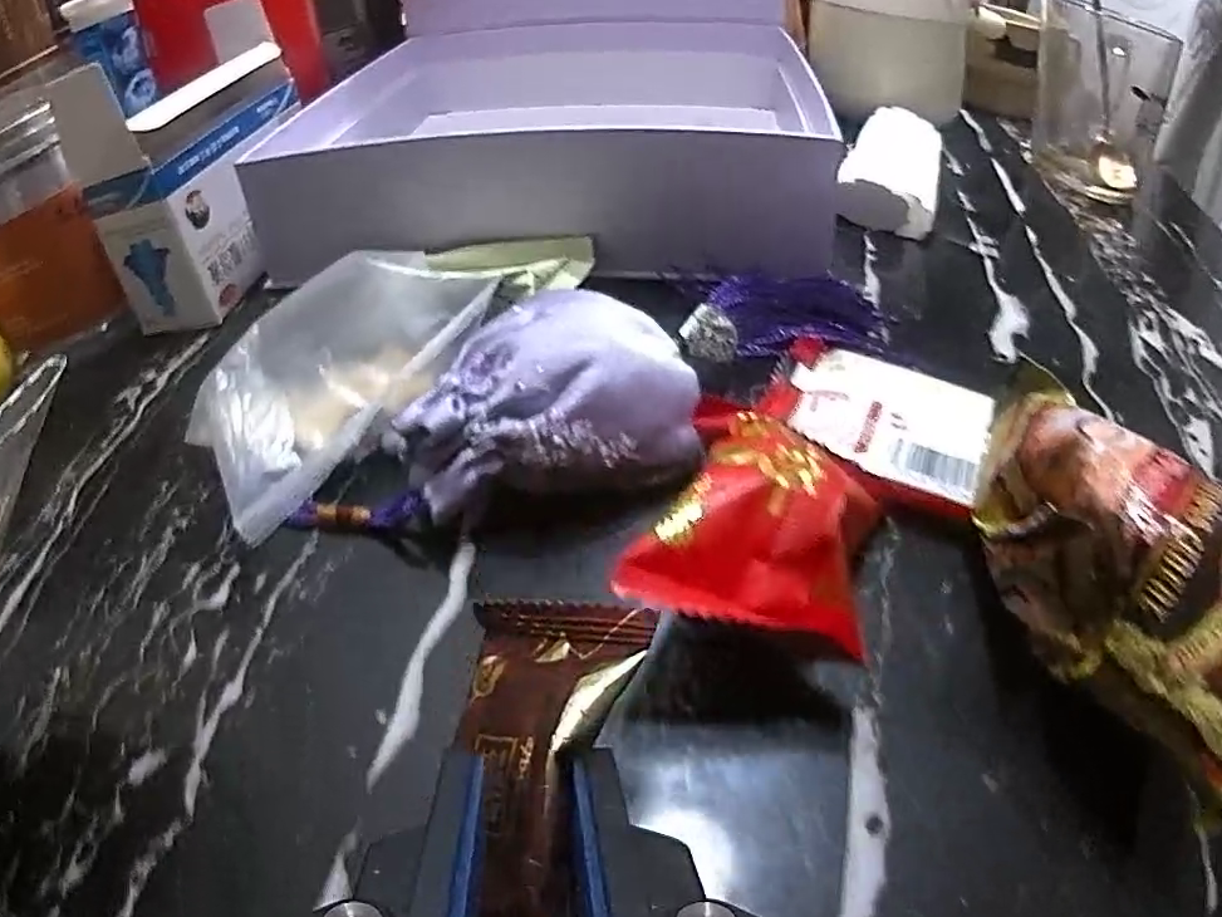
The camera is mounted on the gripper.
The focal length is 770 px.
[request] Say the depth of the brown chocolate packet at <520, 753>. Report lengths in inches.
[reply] The estimated depth of the brown chocolate packet at <520, 753> from the camera is 4.6 in.
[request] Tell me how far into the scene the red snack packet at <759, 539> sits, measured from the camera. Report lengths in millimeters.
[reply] The distance from the camera to the red snack packet at <759, 539> is 142 mm.
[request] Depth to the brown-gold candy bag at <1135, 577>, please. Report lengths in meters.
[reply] The brown-gold candy bag at <1135, 577> is at a depth of 0.109 m.
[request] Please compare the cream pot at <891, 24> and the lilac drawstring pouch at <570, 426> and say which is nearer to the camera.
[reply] Looking at the cream pot at <891, 24> and the lilac drawstring pouch at <570, 426>, what sits nearer the lens is the lilac drawstring pouch.
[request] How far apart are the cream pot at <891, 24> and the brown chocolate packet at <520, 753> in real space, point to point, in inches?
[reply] The 3D distance between the cream pot at <891, 24> and the brown chocolate packet at <520, 753> comes to 16.5 in.
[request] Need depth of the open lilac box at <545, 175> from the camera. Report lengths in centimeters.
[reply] The distance between the lens and the open lilac box at <545, 175> is 24.0 cm.
